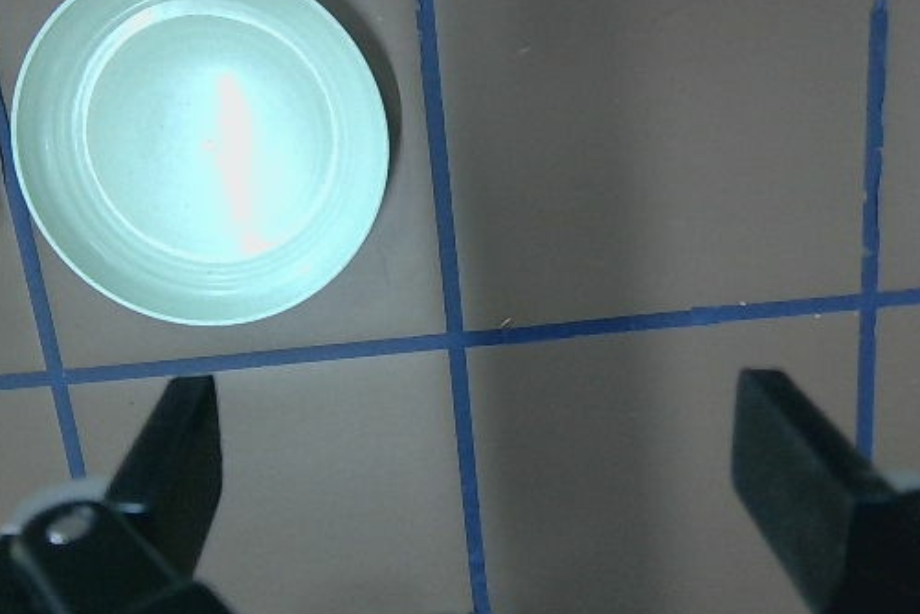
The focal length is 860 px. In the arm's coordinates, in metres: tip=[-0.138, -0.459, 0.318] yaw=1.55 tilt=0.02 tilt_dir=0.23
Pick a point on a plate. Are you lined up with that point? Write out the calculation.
Plate: at (201, 146)
Spot straight below the gripper: (444, 119)
Error right in the image ~ -0.132 m
Error up in the image ~ -0.012 m
Image right, in the arm's axes = (cos(yaw), sin(yaw)) = (cos(1.55), sin(1.55)) = (0.021, 1.000)
Image up, in the arm's axes = (-sin(yaw), cos(yaw)) = (-1.000, 0.021)
Move = error right * image right + error up * image up = -0.132 * (0.021, 1.000) + (-0.012) * (-1.000, 0.021) = (0.009, -0.132) m
New position = tip + move = (-0.138, -0.459) + (0.009, -0.132) = (-0.129, -0.591) m
Length of the move = sqrt(0.009**2 + (-0.132)**2) = 0.132 m
Lined up (within 0.02 m)? 0.132 >= 0.02, so no
